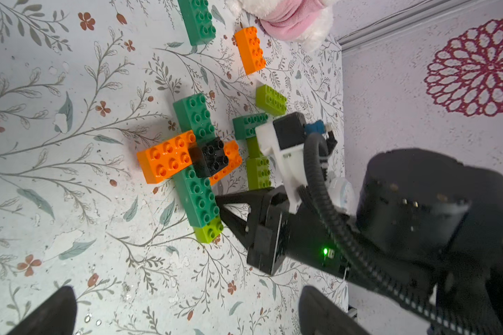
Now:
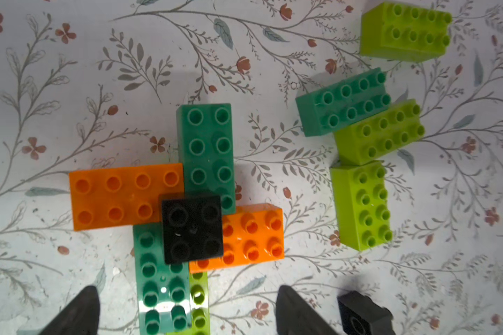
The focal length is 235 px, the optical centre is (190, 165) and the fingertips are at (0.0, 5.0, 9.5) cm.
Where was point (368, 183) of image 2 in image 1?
[263, 166]
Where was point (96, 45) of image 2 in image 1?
[145, 59]
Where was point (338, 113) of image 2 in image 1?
[251, 129]
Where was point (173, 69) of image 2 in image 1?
[181, 86]
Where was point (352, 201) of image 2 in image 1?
[257, 175]
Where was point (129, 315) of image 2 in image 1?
[149, 235]
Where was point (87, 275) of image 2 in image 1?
[126, 203]
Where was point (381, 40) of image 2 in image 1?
[265, 101]
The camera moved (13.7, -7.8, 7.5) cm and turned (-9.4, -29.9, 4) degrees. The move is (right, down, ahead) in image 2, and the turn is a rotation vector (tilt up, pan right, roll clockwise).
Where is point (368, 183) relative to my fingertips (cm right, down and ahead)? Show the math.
Match in image 1: (263, 166)
Lens distortion: small
Without the rotation = (263, 166) rotated by (9.4, 29.9, -4) degrees = (445, 105)
Disparity in y = 105 - 183 = -78 px
Pixels from centre = 105 - 165 = -60 px
Depth = (focal length * move down - pixels from centre * move ahead) / disparity = (235 * (-7.8) - (-60) * 7.5) / (-78) = (-1833 - (-450)) / (-78) = -1383 / (-78) = 17.7 cm
Right of the camera = (x - centre x) * depth / focal length = (368 - 190) * 17.7 / 235 = 13.4 cm
Down from the camera = (y - centre y) * depth / focal length = (183 - 165) * 17.7 / 235 = 1.4 cm
Offset = (right, down, depth) - fingertips = (13.4, 1.4, 17.7) - (0.0, 5.0, 9.5) = (13.4, -3.6, 8.2) cm
Would closing now pinch that exact spot? no
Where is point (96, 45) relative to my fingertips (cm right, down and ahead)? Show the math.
Match in image 1: (145, 59)
Lens distortion: small
Without the rotation = (145, 59) rotated by (9.4, 29.9, -4) degrees = (263, 3)
Disparity in x = 263 - 96 = 167 px
Pixels from centre = 263 - 190 = 73 px
Depth = (focal length * move right - pixels from centre * move ahead) / disparity = (235 * 13.7 - 73 * 7.5) / 167 = (3219.5 - 547.5) / 167 = 2672 / 167 = 16.0 cm
Right of the camera: about -6.4 cm
Down from the camera: about -7.6 cm
Offset = (right, down, depth) - fingertips = (-6.4, -7.6, 16.0) - (0.0, 5.0, 9.5) = (-6.4, -12.6, 6.5) cm
Would closing now pinch that exact spot? no
